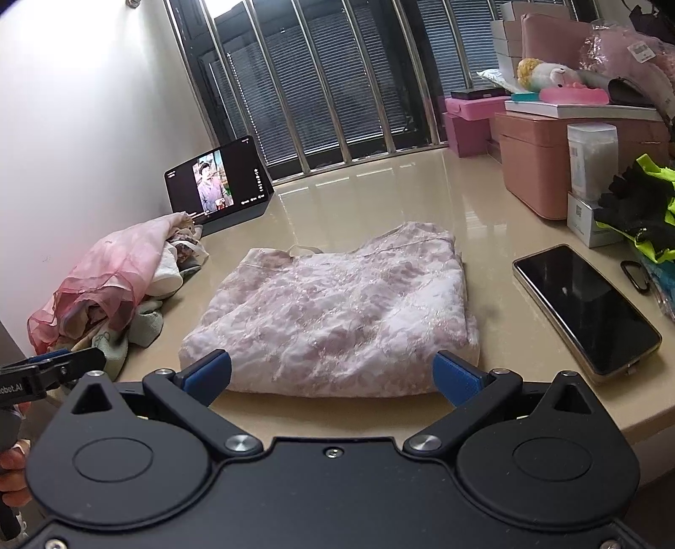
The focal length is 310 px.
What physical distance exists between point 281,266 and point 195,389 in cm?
29.7

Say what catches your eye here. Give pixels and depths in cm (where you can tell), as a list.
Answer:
- folded garment [337, 312]: 24.4 cm
- barred window [337, 76]

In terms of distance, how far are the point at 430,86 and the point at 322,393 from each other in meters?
0.879

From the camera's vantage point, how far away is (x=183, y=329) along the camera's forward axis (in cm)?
38.5

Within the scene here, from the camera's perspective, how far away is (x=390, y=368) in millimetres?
195

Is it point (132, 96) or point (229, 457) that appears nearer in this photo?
point (229, 457)

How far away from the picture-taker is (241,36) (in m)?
0.758

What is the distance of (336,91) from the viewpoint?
0.833 m

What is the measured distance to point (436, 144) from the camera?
2.676ft

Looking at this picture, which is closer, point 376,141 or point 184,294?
point 184,294

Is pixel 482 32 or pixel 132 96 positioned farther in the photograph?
pixel 132 96

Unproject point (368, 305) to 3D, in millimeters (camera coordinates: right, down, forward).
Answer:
(29, 25, 243)

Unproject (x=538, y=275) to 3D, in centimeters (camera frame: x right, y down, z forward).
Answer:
(20.0, 0.2, 25.7)

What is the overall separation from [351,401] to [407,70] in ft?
2.943

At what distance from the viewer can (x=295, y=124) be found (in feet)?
2.911

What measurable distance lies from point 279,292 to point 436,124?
2.493 ft

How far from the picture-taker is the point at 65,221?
0.524 m

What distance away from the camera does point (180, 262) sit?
536 millimetres
